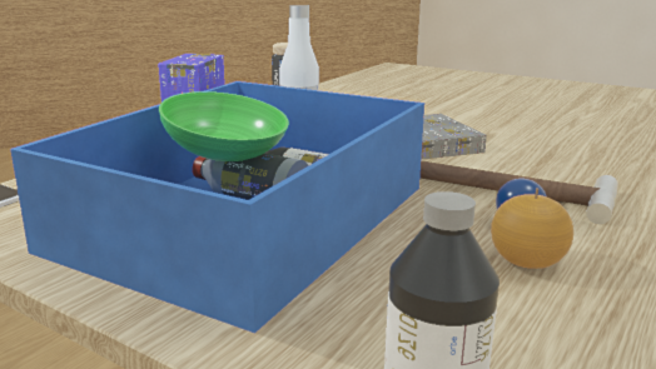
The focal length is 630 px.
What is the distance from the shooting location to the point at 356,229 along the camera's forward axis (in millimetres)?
698

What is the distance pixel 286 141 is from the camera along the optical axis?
942 millimetres

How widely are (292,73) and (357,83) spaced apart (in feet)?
2.051

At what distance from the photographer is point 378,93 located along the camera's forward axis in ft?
4.712

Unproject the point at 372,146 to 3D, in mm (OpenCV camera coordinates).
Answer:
(48, -42, 697)

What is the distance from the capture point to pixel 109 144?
2.422ft

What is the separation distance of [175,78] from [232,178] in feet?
0.785

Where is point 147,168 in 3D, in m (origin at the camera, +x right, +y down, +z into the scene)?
(-0.236, -0.021, 0.804)

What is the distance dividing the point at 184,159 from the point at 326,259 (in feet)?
1.056

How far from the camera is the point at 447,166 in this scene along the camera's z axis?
882 mm

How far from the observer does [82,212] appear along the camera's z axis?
23.66 inches

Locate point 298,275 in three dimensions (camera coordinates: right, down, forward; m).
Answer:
(-0.028, 0.086, 0.593)

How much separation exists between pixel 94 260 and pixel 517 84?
1.186 m

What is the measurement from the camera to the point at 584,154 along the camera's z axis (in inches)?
40.23

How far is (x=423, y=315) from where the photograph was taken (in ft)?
1.252

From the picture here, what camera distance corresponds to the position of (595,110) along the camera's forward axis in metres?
1.291
